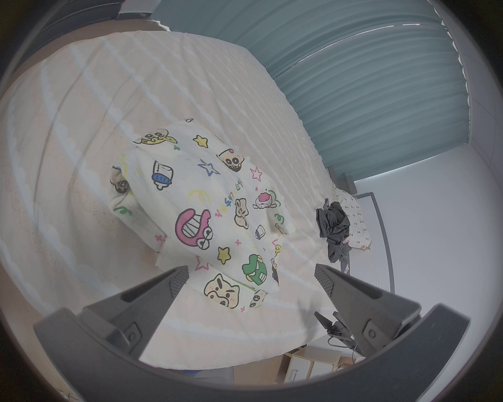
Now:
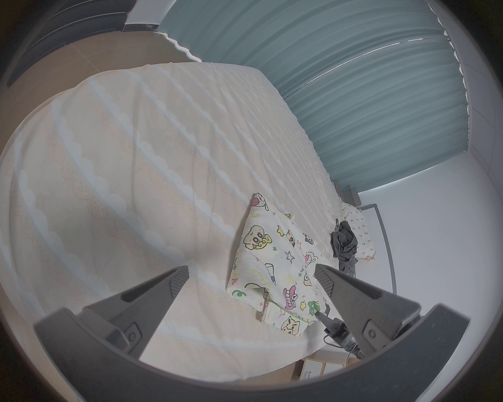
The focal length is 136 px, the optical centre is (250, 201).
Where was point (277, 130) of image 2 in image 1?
[250, 90]
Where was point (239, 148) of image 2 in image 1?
[184, 84]
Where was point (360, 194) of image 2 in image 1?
[356, 182]
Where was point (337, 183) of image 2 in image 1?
[332, 171]
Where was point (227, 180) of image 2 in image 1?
[156, 102]
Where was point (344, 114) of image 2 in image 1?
[337, 94]
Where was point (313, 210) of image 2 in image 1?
[292, 175]
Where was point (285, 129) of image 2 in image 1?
[264, 95]
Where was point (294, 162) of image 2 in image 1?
[268, 122]
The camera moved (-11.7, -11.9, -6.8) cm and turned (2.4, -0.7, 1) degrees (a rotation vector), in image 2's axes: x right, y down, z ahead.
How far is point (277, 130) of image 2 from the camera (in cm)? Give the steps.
In image 1: (250, 90)
Lens distortion: too large to triangulate
Estimated depth: about 53.4 cm
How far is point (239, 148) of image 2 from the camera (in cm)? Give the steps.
In image 1: (184, 84)
Lens distortion: too large to triangulate
Estimated depth: about 29.7 cm
